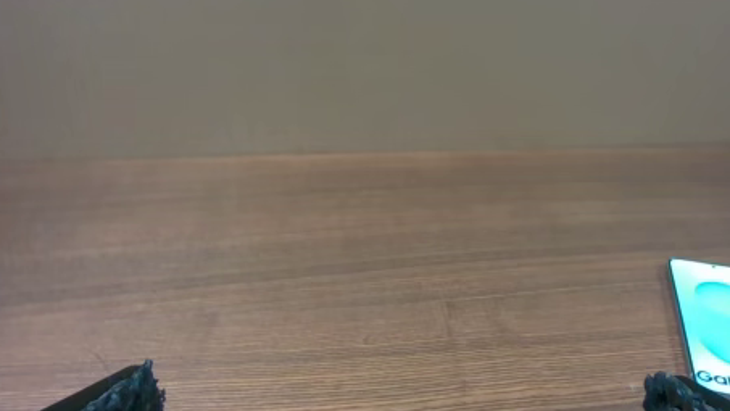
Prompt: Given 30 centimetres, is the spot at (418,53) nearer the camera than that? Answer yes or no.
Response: no

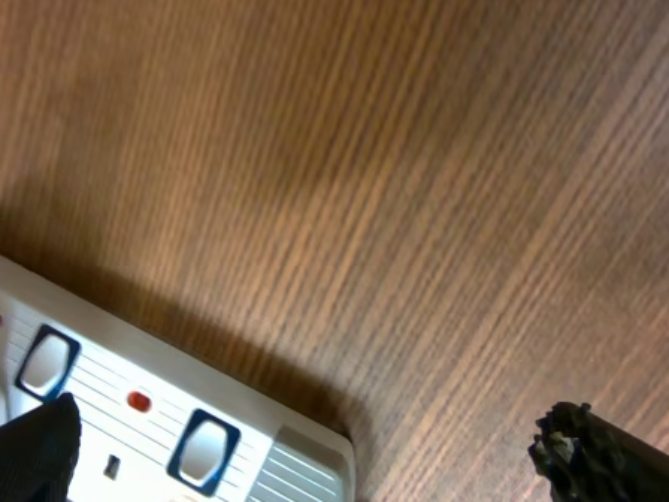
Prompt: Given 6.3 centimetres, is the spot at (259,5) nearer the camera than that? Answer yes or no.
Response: no

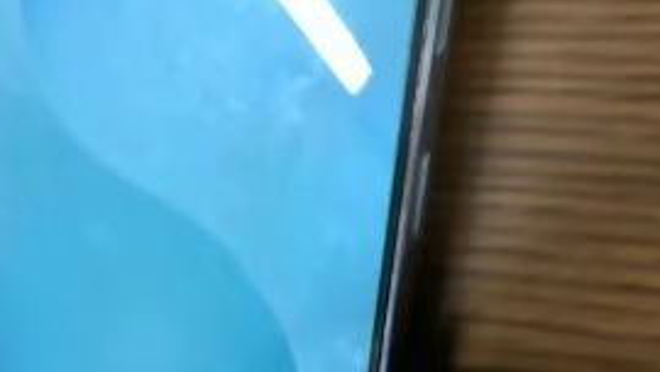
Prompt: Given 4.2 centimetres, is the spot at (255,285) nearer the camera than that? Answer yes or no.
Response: no

